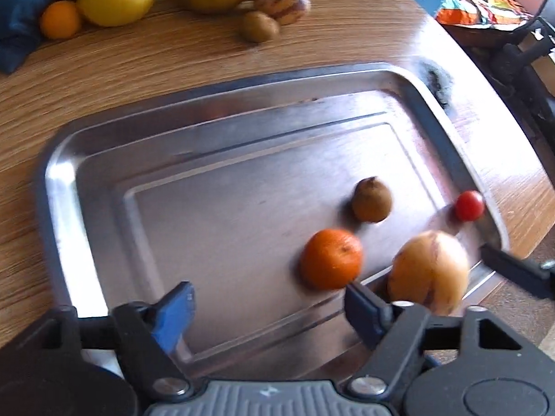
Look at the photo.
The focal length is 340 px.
- point-to-point distance the cherry tomato @ (469, 205)–the steel tray @ (57, 183): 11in
- the steel tray @ (57, 183) range from camera: 6in
- width across the small brown fruit @ (372, 200): 1in
- sensor-to-striped pepino melon @ (427, 271) distance: 6in
- farther target (the orange mandarin @ (333, 259), the cherry tomato @ (469, 205)): the cherry tomato
